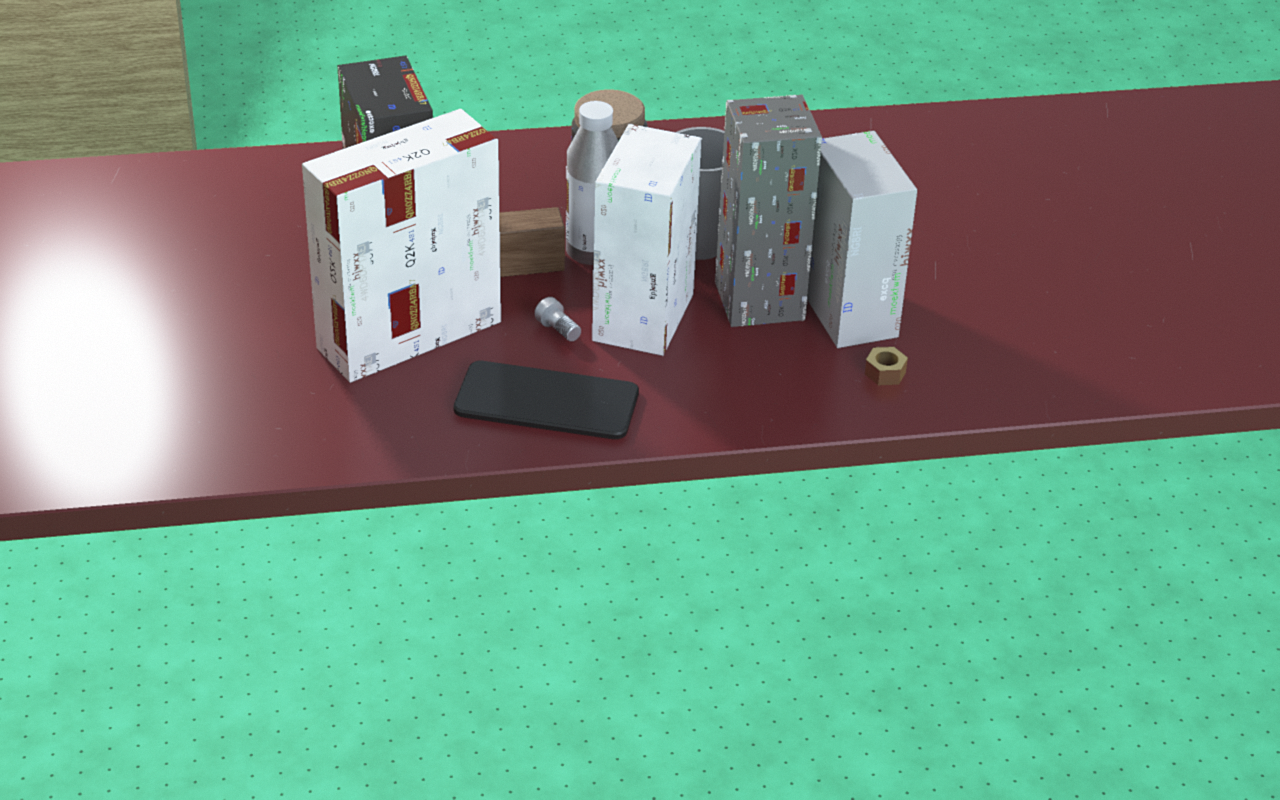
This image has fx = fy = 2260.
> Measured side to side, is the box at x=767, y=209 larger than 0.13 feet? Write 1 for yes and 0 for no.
1
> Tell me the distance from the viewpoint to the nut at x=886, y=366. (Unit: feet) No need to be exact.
6
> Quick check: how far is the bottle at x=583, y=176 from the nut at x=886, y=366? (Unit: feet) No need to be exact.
1
